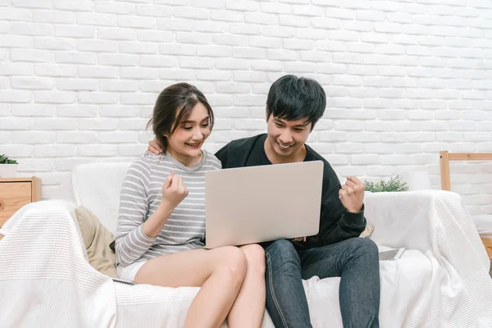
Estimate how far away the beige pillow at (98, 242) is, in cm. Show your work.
Edges: (89, 210), (108, 275)
Real size ≈ 20.7 cm
Apparent size = sqrt((108 - 89)^2 + (275 - 210)^2) = 68 px
Focal length ≈ 500 px
Depth = focal length * real size / apparent size = 500 * 20.7 / 68 = 152.2 cm
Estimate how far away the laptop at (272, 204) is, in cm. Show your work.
Edges: (205, 210), (321, 199)
Real size ≈ 31.7 cm
Apparent size = sqrt((321 - 205)^2 + (210 - 199)^2) = 117 px
Depth = focal length * real size / apparent size = 500 * 31.7 / 117 = 135.5 cm
